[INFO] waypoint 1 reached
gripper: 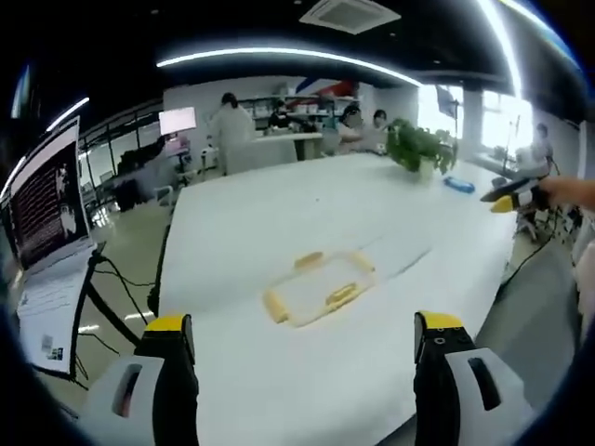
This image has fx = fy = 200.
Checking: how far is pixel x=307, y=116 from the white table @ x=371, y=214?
491 centimetres
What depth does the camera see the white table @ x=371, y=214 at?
56 centimetres
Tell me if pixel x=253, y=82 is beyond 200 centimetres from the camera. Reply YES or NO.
YES
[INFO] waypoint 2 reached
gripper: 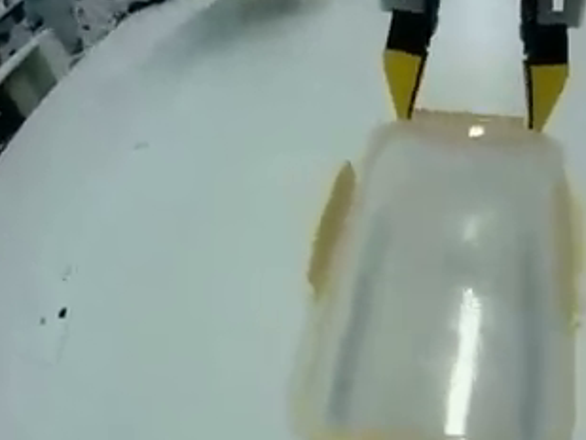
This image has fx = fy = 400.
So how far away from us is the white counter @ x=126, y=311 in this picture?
30 centimetres
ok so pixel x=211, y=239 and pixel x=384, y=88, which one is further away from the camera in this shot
pixel x=384, y=88
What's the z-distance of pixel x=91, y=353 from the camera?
29 centimetres
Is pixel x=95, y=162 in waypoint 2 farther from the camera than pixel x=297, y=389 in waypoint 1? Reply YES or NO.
YES
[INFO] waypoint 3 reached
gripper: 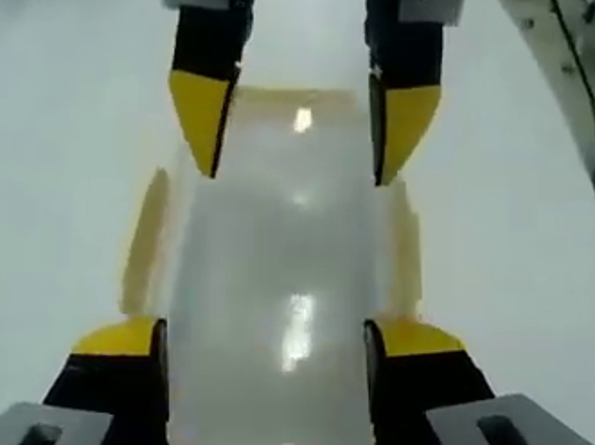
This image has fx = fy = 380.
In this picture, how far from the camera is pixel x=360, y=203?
24 centimetres
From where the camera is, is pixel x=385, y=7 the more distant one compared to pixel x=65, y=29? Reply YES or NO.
NO
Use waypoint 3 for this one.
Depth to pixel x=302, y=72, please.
29 centimetres
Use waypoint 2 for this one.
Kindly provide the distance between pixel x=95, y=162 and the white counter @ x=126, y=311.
26 centimetres
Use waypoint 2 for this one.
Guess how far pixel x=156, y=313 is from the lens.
29 centimetres
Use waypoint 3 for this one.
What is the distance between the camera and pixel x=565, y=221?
24 centimetres
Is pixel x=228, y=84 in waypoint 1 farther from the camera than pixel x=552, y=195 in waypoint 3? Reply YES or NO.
YES
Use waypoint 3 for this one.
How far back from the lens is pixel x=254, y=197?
25 centimetres
